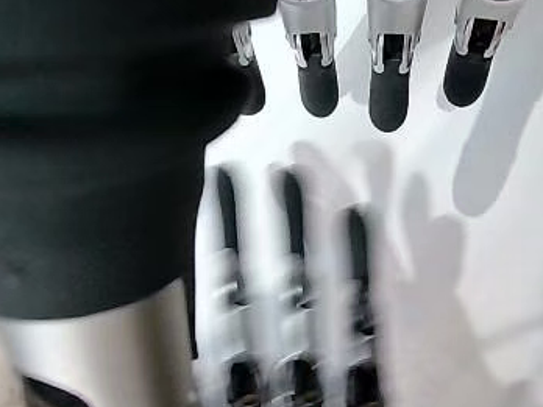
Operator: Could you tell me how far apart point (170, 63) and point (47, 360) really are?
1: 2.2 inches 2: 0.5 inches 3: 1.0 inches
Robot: 1
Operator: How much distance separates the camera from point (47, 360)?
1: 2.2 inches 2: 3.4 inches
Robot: 2
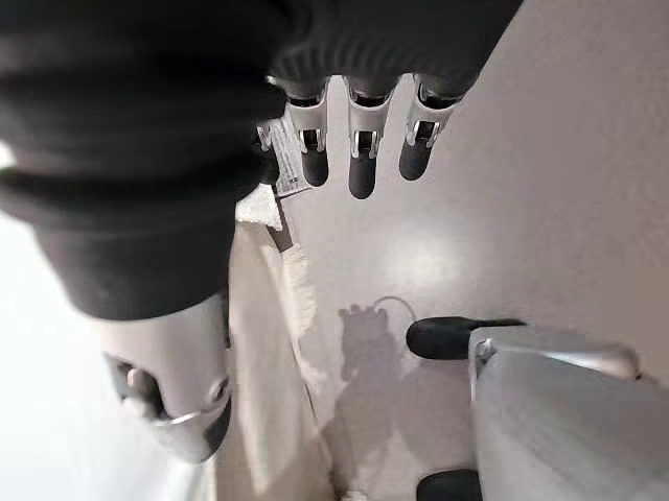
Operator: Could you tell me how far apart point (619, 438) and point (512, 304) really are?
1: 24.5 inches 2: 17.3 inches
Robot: 2
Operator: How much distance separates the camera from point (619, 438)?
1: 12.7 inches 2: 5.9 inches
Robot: 2
